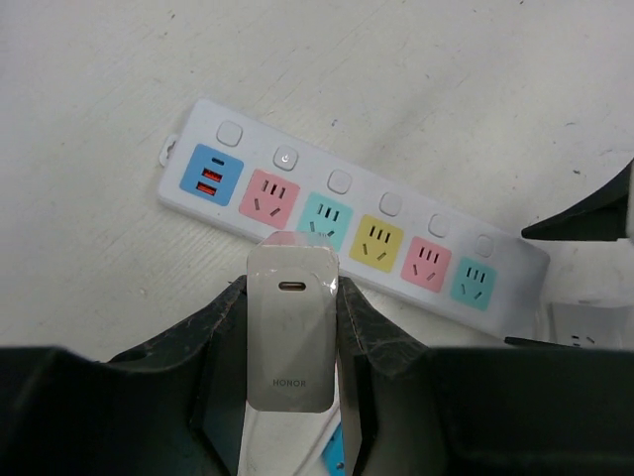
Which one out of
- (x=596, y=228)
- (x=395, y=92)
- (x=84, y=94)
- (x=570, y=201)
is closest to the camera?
(x=596, y=228)

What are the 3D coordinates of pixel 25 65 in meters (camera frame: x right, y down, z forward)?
(-0.201, -0.124, 0.273)

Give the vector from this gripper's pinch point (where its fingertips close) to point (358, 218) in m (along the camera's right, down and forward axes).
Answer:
(0.040, -0.033, 0.133)

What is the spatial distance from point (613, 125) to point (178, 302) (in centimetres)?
42.9

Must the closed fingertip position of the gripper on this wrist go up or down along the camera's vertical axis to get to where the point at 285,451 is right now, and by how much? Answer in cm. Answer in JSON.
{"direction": "down", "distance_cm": 14.1}

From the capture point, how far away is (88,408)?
42mm

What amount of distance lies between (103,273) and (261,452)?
0.570 ft

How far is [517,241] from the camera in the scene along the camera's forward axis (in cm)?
30.8

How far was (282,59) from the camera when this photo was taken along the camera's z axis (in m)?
0.310

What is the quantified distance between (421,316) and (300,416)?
12.4 cm

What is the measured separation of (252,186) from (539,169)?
10.39 inches

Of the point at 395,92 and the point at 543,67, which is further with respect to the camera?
the point at 543,67

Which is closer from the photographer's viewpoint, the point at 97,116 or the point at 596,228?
the point at 596,228

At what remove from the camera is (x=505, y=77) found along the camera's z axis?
1.151ft

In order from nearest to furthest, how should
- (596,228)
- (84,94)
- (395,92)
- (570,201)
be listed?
(596,228) → (84,94) → (395,92) → (570,201)

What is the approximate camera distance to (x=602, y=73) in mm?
373

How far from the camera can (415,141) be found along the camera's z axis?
1.078 ft

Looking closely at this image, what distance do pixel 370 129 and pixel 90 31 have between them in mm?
224

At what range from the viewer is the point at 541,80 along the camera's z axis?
0.359 m

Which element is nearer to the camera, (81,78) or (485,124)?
(81,78)

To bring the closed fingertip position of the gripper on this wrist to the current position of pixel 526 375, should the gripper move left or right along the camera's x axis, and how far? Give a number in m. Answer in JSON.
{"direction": "right", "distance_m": 0.024}

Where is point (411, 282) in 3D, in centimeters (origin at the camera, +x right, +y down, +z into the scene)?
(7.5, 3.0, 28.7)

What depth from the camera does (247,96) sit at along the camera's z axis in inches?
11.91

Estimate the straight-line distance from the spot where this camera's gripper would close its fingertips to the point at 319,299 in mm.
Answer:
28

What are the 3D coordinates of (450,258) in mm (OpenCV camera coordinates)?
(107, 13, 295)

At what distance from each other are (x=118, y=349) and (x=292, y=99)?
22.8 cm

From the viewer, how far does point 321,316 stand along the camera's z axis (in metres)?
0.123
